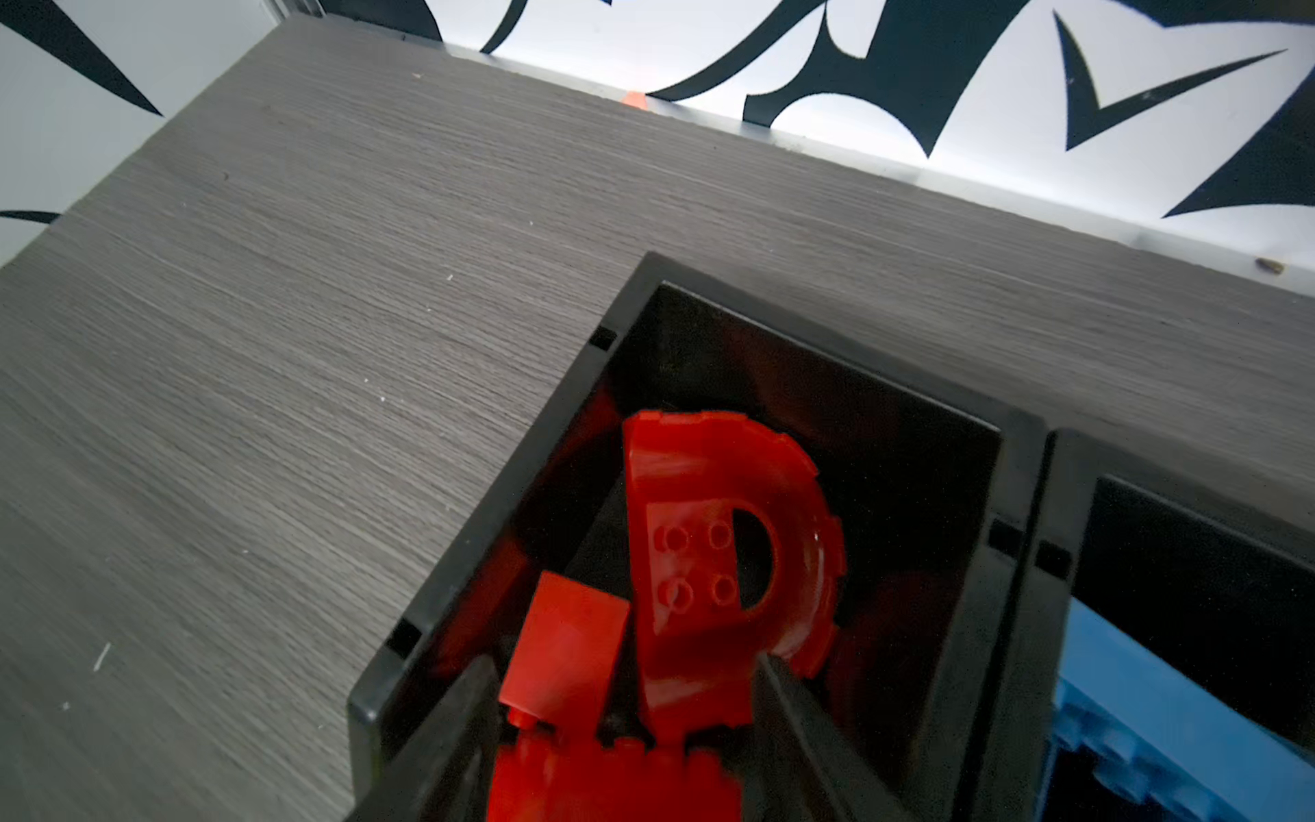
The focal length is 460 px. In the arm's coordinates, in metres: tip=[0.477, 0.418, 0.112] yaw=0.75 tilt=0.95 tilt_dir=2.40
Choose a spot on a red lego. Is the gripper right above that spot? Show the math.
Red lego: pixel (709, 464)
Spot straight below the gripper: (645, 673)
Offset right in the image: about 0.023 m
Offset up in the image: about 0.059 m
Image right, in the arm's axes = (cos(yaw), sin(yaw)) = (cos(0.75), sin(0.75)) = (0.732, 0.682)
Image up, in the arm's axes = (-sin(yaw), cos(yaw)) = (-0.682, 0.732)
Move = offset right * image right + offset up * image up = 0.023 * (0.732, 0.682) + 0.059 * (-0.682, 0.732) = (-0.023, 0.059) m
Target = tip + move = (0.477, 0.418) + (-0.023, 0.059) = (0.454, 0.477) m
Distance to move = sqrt((-0.023)^2 + 0.059^2) = 0.063 m
Lined up (within 0.02 m)? 0.063 >= 0.02, so no
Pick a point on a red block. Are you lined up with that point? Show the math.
Red block: pixel (568, 646)
Spot straight below the gripper: (645, 673)
Offset right in the image: about -0.022 m
Offset up in the image: about 0.007 m
Image right, in the arm's axes = (cos(yaw), sin(yaw)) = (cos(0.75), sin(0.75)) = (0.732, 0.682)
Image up, in the arm's axes = (-sin(yaw), cos(yaw)) = (-0.682, 0.732)
Move = offset right * image right + offset up * image up = -0.022 * (0.732, 0.682) + 0.007 * (-0.682, 0.732) = (-0.021, -0.010) m
Target = tip + move = (0.477, 0.418) + (-0.021, -0.010) = (0.456, 0.408) m
Distance to move = sqrt((-0.021)^2 + (-0.010)^2) = 0.023 m
Lined up (within 0.02 m)? 0.023 >= 0.02, so no
